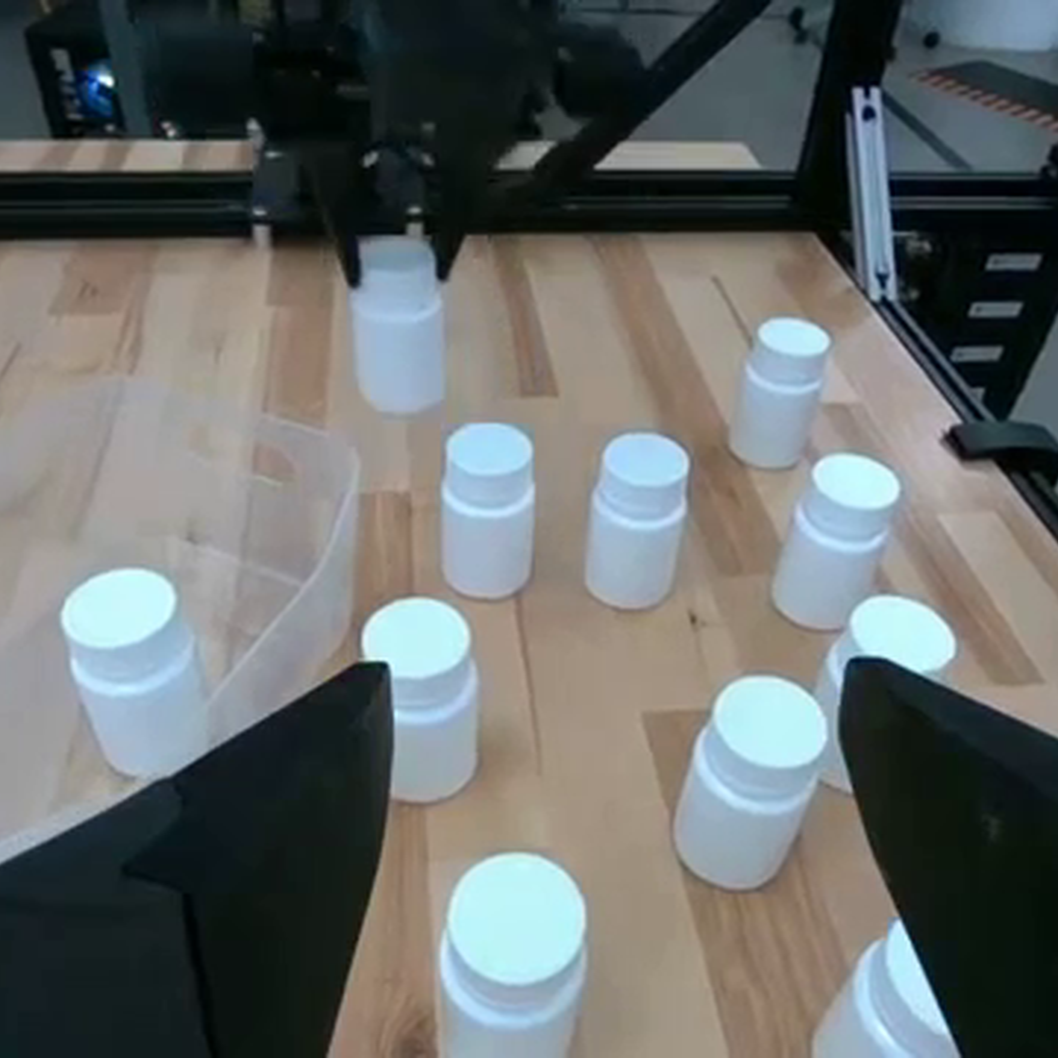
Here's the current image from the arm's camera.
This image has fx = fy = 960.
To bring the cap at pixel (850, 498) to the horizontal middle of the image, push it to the left.
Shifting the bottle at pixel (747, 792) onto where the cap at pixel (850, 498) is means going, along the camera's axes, 6.0 centimetres right, 9.4 centimetres up and 8.8 centimetres forward.
